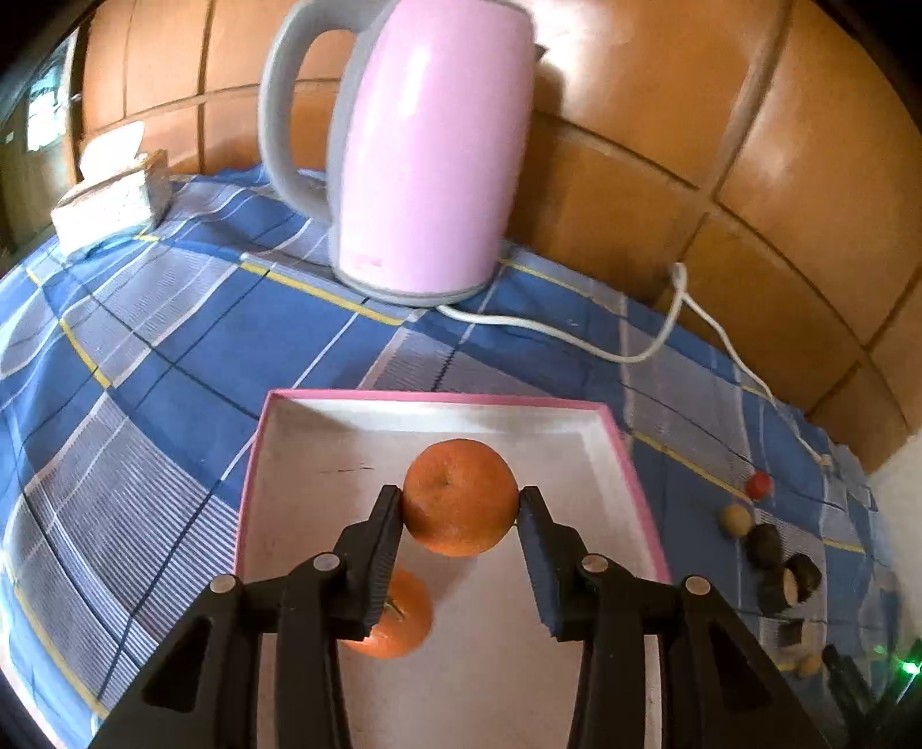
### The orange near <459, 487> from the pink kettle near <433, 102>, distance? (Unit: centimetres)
20.8

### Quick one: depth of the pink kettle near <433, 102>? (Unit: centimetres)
15.3

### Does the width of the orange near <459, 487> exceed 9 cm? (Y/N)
N

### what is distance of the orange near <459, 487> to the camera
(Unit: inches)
4.1

